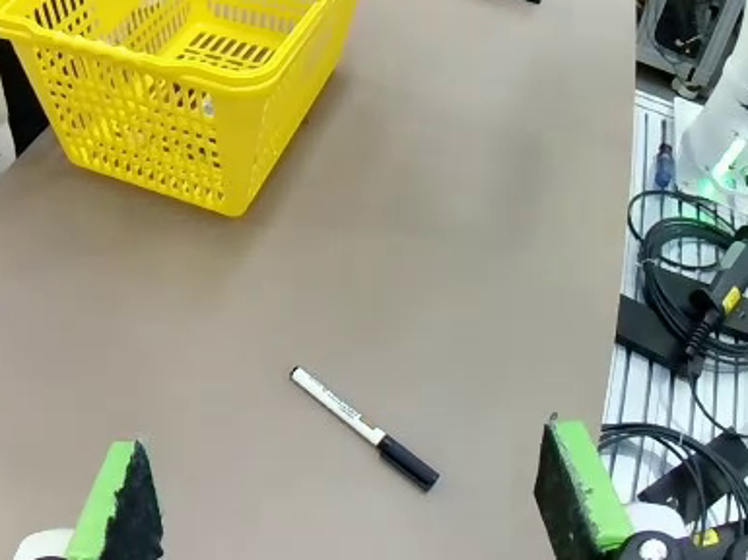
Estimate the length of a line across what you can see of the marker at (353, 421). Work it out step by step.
Physical size ~ 13.6 cm
Opposite edges: (292, 373), (433, 483)
Size in the image = sqrt((433 - 292)**2 + (483 - 373)**2) = 179 px
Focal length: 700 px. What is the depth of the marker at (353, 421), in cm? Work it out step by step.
Depth = focal length * physical size / size in the image = 700 * 13.6 / 179 = 53.2 cm
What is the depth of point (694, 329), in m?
0.737
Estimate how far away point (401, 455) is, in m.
0.489
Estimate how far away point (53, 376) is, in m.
0.517
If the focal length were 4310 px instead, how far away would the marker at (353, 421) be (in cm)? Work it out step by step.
Depth = focal length * physical size / size in the image = 4310 * 13.6 / 179 = 327.5 cm
